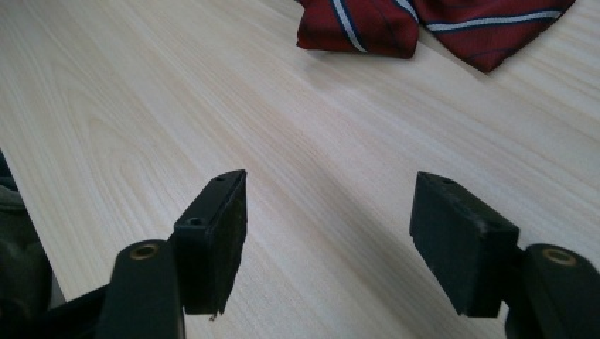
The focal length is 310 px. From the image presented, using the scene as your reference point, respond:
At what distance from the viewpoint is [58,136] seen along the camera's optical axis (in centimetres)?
22.4

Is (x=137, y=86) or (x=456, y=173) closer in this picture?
(x=456, y=173)

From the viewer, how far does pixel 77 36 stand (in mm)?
259

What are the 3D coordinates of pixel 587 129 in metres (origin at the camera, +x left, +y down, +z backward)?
(-0.130, -0.018, -0.138)

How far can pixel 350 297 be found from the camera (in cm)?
14.0

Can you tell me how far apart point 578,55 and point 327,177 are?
0.445 feet

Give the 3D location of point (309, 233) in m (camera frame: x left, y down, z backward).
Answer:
(-0.005, 0.032, -0.154)

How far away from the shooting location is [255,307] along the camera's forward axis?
14.9 cm

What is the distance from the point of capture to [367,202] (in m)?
0.152

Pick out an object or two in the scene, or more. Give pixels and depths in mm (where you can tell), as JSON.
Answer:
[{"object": "table", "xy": [329, 205], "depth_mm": 157}, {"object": "striped bow tie", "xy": [425, 21]}]

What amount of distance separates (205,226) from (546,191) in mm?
145

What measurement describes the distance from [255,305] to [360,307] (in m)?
0.050

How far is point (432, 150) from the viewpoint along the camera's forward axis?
152mm

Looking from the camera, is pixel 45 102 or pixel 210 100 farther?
pixel 45 102

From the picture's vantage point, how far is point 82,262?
0.183 meters

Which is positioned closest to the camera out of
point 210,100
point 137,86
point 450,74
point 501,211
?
point 501,211

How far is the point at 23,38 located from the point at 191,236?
33.8cm

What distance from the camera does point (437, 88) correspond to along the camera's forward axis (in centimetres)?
16.2
